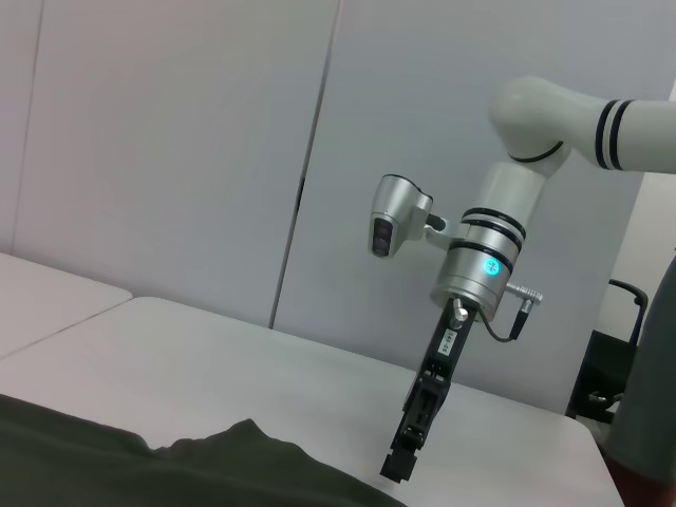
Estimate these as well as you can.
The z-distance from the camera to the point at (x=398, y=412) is 674mm.
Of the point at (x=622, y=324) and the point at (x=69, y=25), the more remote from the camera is the point at (x=622, y=324).
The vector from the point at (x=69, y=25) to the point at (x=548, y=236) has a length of 637mm.
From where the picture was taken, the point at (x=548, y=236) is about 761mm away.
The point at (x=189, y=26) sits 778mm from the camera.
